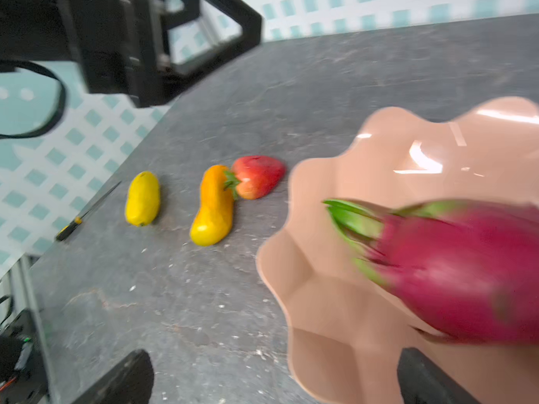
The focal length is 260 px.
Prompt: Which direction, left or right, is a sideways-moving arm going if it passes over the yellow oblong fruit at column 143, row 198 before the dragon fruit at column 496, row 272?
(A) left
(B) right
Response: B

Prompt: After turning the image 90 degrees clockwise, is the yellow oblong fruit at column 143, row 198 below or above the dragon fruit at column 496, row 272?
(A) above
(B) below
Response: A

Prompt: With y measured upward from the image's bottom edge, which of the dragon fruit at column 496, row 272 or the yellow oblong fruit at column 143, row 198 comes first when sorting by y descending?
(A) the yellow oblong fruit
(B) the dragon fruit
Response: A

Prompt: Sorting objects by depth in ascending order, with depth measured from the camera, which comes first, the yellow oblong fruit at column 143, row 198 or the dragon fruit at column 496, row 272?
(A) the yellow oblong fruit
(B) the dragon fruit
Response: B

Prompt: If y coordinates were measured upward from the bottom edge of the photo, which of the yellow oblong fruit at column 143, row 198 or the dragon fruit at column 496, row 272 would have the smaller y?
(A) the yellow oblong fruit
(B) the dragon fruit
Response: B

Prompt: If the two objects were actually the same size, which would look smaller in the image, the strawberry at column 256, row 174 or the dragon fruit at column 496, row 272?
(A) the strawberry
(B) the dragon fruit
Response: A

